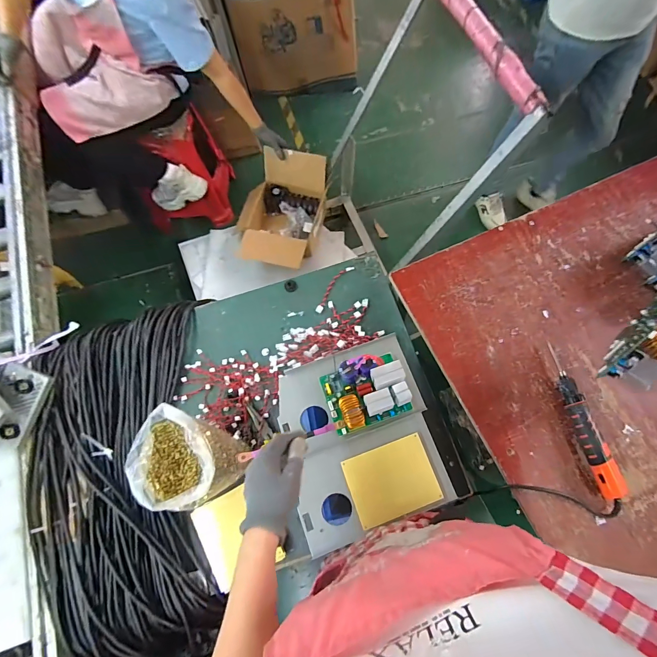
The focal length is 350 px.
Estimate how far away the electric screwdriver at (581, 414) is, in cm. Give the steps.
Edges: (547, 344), (620, 502)
Actual size across the view: about 33.1 cm
Apparent size = sqrt((620 - 547)^2 + (502 - 344)^2) = 174 px
Distance from the camera = focal length * actual size / apparent size = 350 * 33.1 / 174 = 66.6 cm
